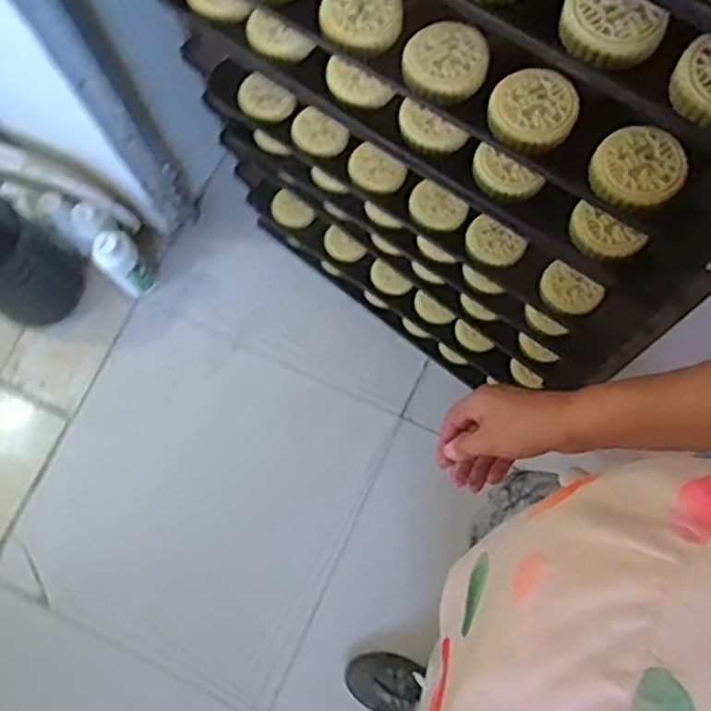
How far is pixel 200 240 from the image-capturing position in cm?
148.4

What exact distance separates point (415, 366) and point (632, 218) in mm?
835

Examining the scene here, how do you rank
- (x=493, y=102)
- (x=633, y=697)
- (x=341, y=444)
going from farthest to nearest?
(x=341, y=444)
(x=493, y=102)
(x=633, y=697)

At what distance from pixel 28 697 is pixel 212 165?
3.488 feet

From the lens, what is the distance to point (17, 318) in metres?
1.402

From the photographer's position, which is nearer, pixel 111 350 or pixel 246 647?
pixel 246 647

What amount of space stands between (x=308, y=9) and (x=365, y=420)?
0.891 metres

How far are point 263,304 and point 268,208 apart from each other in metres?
0.294

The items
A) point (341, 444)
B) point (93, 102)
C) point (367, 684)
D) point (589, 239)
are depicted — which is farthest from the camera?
point (341, 444)

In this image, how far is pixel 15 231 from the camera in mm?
1273

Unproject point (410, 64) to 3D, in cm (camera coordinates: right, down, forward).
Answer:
(4.6, -24.6, 61.2)

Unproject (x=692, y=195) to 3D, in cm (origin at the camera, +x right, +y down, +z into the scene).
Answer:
(22.8, -10.9, 49.3)

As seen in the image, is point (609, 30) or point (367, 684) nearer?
point (609, 30)

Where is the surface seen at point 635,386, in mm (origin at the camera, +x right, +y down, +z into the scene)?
(185, 20, 478)

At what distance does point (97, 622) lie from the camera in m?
1.324

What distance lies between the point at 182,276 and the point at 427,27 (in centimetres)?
96.4

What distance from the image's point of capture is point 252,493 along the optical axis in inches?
56.07

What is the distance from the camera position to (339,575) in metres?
1.376

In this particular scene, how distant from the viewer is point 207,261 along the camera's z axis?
4.831 feet

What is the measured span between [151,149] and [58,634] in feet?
2.900

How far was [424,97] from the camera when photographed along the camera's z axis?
0.625m

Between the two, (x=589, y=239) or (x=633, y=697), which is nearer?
(x=633, y=697)

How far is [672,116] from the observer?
49.2 centimetres
